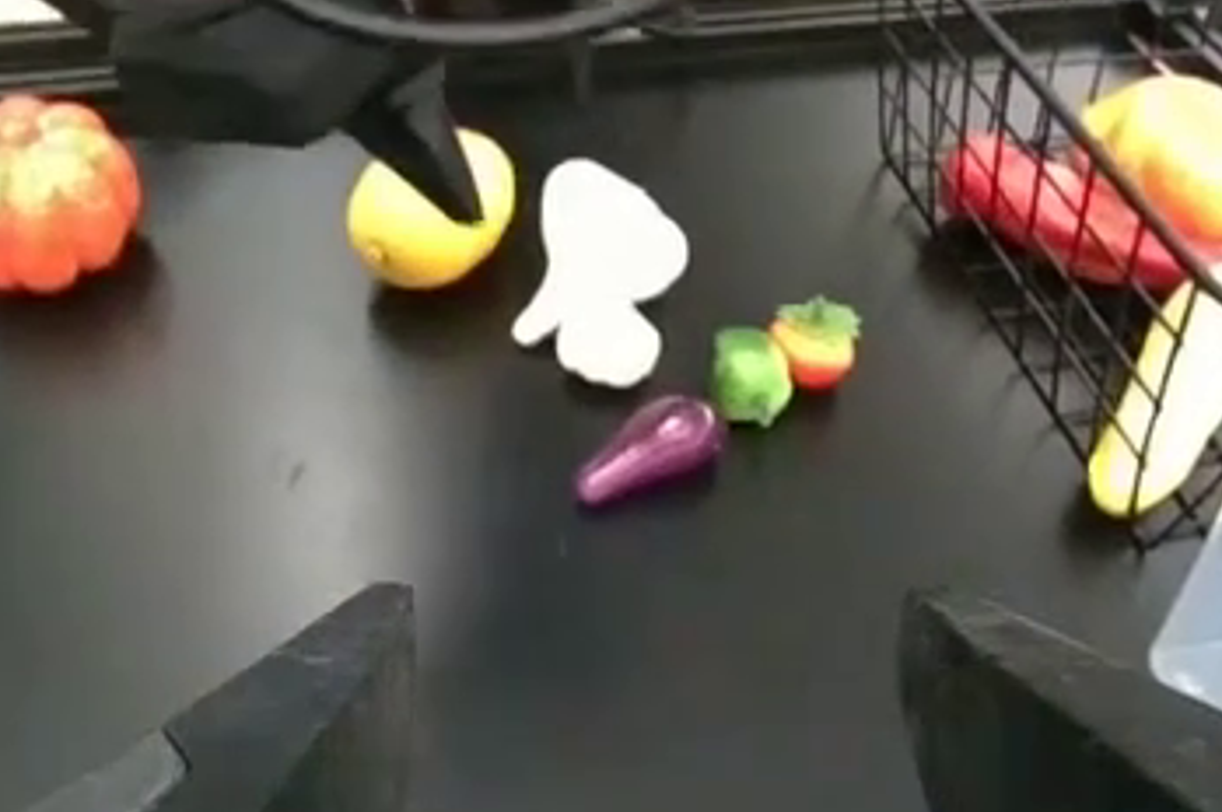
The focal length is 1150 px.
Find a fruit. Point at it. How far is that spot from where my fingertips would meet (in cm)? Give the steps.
Where the fingertips would meet: at (691, 646), depth ≈ 10.9 cm
Fruit: at (29, 183), depth ≈ 43.1 cm
Forward = object depth − fingertip depth = 43.1 − 10.9 = 32.2 cm
Right of the fingertips ≈ -21.9 cm
Down from the fingertips ≈ -12.0 cm
Distance = √(forward² + right² + down²) = √(32.2² + (-21.9)² + (-12.0)²) = 40.7 cm
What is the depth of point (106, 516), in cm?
38.8
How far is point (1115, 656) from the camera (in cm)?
35.7
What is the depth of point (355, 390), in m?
0.43
